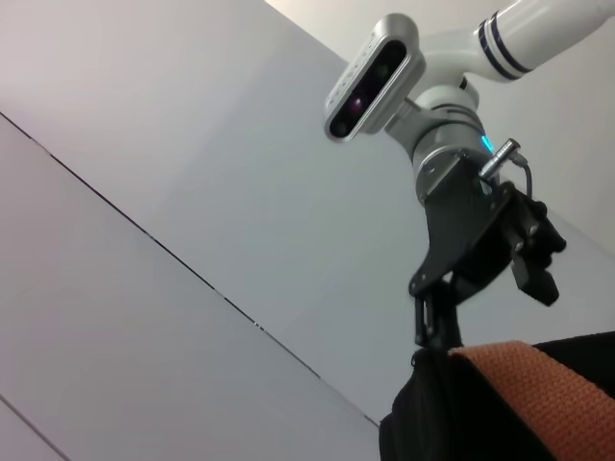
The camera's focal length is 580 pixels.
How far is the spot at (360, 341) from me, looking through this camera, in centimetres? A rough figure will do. ~79cm
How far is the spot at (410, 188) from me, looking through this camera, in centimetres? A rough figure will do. ~78cm
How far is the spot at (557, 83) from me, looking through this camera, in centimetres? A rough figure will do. ~95cm
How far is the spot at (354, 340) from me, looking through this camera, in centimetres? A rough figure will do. ~79cm
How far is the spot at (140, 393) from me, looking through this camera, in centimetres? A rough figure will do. ~62cm
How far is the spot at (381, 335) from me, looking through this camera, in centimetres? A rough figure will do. ~79cm
